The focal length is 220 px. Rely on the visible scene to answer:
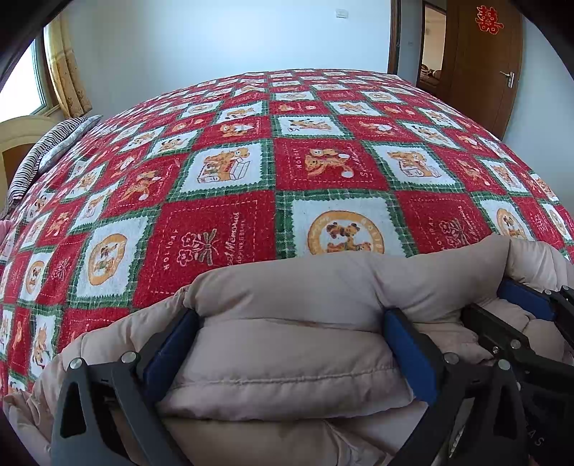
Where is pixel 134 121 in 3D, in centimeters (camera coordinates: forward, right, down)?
(42.1, -42.6, -34.5)

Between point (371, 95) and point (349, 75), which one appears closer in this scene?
point (371, 95)

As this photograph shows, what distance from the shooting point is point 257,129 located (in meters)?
0.246

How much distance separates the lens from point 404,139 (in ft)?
0.760

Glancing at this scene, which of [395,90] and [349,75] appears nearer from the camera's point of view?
[395,90]

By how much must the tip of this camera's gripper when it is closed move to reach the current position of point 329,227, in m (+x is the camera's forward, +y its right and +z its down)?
(0.012, 0.026, -0.048)

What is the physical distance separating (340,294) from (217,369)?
60 mm

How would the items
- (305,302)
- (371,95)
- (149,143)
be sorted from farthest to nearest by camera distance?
(371,95)
(149,143)
(305,302)

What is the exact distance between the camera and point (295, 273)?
0.096 m

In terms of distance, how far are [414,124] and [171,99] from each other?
0.712 m

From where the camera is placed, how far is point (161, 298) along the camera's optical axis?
0.377 ft

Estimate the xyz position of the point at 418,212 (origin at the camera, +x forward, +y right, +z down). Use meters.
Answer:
(0.150, 0.101, -0.027)

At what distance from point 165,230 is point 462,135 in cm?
46.7

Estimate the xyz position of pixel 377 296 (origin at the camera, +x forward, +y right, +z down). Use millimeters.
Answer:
(96, 41, 23)

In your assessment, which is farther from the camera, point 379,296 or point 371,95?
point 371,95

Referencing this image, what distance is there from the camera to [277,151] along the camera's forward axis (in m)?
0.201

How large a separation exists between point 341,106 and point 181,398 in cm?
41.5

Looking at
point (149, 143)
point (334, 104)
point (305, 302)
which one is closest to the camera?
point (305, 302)

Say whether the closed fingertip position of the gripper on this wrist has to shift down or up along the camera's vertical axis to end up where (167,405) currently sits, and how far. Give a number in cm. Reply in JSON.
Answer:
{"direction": "down", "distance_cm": 2.6}

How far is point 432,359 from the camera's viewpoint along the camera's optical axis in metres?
0.060

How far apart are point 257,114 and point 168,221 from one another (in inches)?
9.05

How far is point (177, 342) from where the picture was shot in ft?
0.252

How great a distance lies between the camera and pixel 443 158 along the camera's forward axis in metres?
0.206

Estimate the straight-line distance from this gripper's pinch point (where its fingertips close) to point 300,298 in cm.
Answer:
4.1

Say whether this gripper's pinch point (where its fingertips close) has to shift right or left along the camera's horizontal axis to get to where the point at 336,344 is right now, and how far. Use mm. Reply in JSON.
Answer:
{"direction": "right", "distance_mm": 19}

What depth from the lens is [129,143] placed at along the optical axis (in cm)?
30.7

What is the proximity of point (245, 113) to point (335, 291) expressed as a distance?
32.6 centimetres
